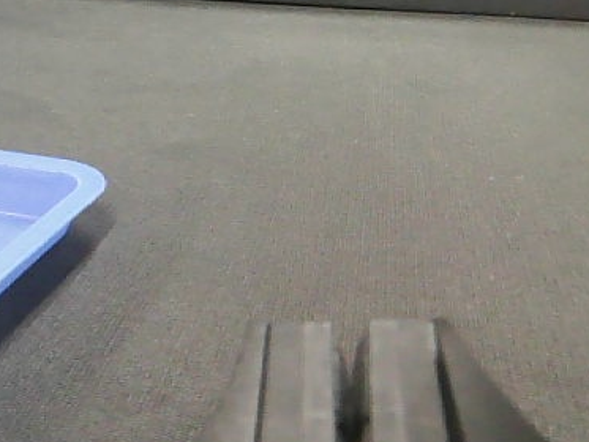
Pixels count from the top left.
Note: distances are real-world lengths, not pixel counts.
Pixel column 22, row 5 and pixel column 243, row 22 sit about 25.5 cm from each other.
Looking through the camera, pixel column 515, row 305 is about 38.6 cm away.
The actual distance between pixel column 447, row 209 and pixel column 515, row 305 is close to 10.5 cm.
